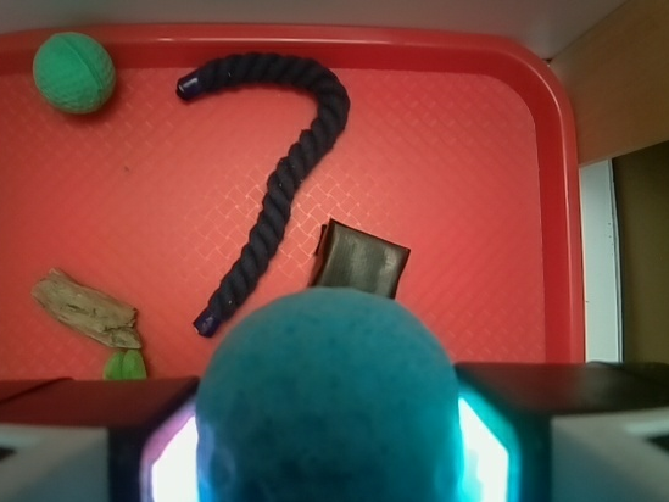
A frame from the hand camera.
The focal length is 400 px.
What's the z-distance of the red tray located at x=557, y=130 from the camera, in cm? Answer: Around 24.2 centimetres.
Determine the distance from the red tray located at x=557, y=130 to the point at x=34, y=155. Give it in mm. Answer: About 300 millimetres apart.
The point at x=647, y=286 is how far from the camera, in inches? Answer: It's 9.6 inches away.
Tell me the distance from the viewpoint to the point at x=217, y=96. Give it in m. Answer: About 0.222 metres.
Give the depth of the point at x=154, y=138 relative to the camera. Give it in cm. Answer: 21.5 centimetres.
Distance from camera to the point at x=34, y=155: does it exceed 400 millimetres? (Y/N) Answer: N
